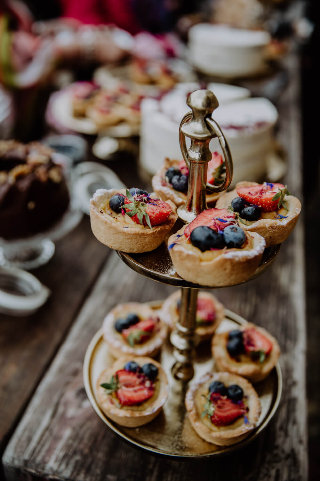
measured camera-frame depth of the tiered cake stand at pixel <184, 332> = 665 mm
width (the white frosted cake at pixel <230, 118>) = 216 mm
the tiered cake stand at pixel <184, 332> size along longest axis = 371 mm
